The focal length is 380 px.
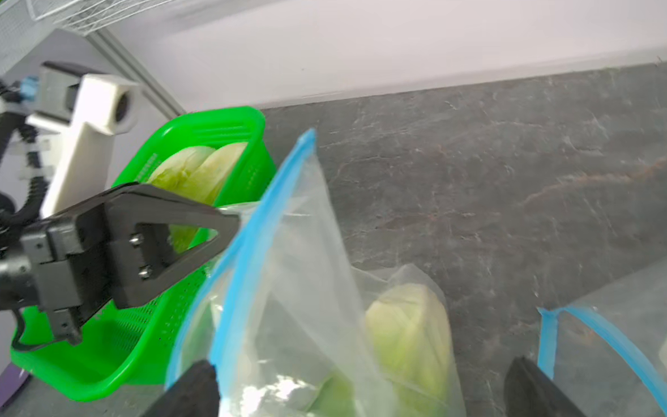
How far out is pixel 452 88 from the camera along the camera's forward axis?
0.529m

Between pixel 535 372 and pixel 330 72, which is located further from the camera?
pixel 330 72

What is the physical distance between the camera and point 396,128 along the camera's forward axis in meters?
0.536

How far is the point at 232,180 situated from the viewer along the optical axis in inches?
19.36

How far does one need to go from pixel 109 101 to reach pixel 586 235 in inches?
15.67

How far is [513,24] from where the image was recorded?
456 millimetres

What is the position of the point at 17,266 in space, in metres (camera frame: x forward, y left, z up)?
(0.232, 0.177, -0.029)

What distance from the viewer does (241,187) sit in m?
0.511

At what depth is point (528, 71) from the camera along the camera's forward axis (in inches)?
19.34

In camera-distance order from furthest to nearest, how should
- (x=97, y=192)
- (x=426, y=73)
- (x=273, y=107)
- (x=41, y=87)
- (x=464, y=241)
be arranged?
(x=273, y=107) → (x=426, y=73) → (x=464, y=241) → (x=97, y=192) → (x=41, y=87)

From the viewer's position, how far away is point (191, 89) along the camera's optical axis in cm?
83.0

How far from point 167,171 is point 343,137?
26.5 cm

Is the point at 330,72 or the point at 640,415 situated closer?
the point at 640,415

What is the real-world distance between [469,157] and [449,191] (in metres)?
0.049

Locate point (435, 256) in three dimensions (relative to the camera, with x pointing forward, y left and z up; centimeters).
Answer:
(40.9, -11.1, -4.6)

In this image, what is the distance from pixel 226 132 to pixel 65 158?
0.371 meters

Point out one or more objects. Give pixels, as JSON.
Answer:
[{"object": "zip-top bag", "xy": [282, 296]}]

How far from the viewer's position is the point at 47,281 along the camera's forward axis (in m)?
0.225
